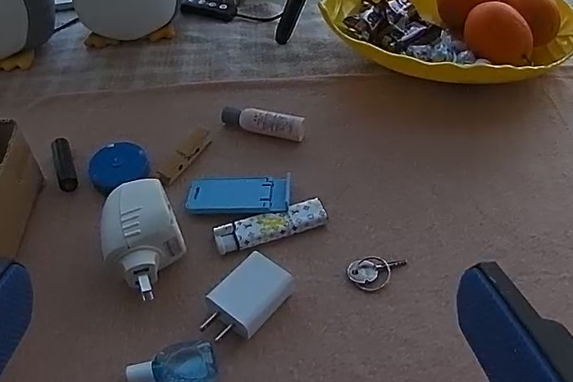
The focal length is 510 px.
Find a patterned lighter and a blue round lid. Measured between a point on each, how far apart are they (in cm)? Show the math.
Patterned lighter: pixel (272, 226), depth ≈ 35.3 cm
Blue round lid: pixel (118, 165), depth ≈ 40.4 cm
Offset across the image ≈ 12.8 cm
Depth offset = 40.4 - 35.3 = 5.1 cm
Straight-line distance = √(offset across the image² + depth offset²) = √(12.8² + 5.1²) = 13.8 cm
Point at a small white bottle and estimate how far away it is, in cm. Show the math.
Location: (262, 125)
Edges: (220, 114), (304, 131)
Size in the image = √((304 - 220)² + (131 - 114)²) = 86 px
Physical size ≈ 7.5 cm
Depth = focal length × physical size / size in the image = 510 × 7.5 / 86 = 44.5 cm
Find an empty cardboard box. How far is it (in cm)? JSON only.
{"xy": [11, 187], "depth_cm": 34.7}
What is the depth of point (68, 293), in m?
0.331
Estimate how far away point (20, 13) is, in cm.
52.2
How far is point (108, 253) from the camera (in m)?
0.308
